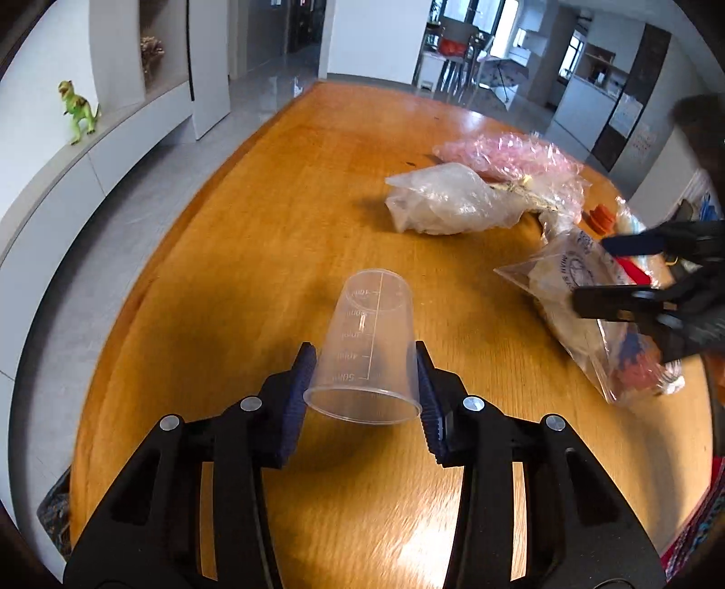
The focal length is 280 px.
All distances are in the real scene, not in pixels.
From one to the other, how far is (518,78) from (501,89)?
1.083ft

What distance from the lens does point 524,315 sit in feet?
0.567

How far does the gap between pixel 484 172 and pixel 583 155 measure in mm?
3651

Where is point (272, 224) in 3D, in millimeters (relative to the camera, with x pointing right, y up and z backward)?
(-64, 47, -185)

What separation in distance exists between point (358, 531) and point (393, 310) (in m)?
0.103

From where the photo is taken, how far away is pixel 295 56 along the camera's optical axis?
8.025 feet

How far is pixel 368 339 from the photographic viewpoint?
9.8 cm

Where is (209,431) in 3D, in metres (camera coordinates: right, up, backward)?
(-0.046, -0.041, -0.066)

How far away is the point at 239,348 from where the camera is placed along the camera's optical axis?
133mm

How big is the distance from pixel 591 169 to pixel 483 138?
20.41 inches

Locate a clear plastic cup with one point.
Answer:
(369, 344)

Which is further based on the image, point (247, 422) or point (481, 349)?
point (481, 349)

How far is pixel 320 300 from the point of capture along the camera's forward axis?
0.157 m

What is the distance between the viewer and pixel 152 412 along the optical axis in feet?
0.338

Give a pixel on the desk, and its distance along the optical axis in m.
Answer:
(253, 235), 0.177 m

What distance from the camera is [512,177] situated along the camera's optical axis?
0.238 m

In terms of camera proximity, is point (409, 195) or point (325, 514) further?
point (409, 195)

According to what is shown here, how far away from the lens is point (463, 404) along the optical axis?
0.074 m

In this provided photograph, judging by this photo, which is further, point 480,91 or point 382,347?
point 480,91
